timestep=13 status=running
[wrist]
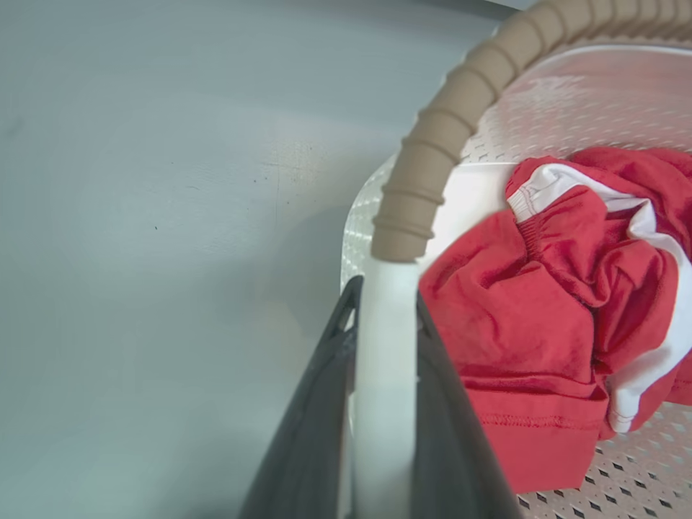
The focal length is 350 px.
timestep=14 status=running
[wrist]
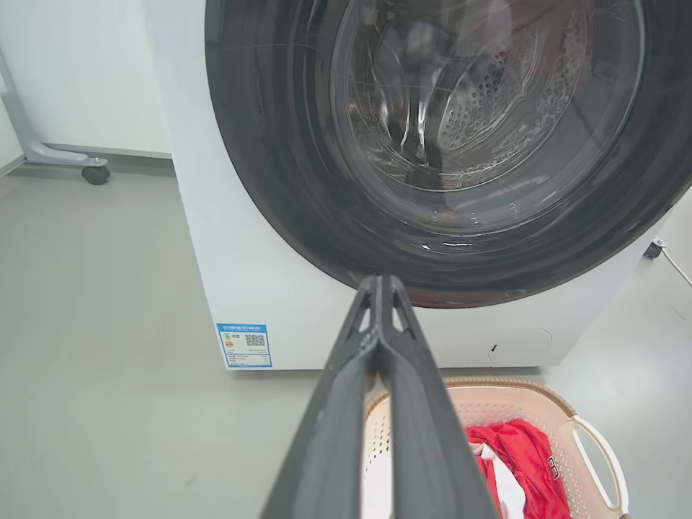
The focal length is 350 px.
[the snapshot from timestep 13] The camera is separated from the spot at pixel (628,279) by 16.7 centimeters.
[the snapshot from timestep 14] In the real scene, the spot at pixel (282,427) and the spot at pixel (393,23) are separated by 54.2 centimeters, point to point.
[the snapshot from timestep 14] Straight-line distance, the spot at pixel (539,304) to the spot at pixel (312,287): 35.3 centimeters.
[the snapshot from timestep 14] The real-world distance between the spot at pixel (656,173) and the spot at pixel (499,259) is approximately 18.8 centimeters.
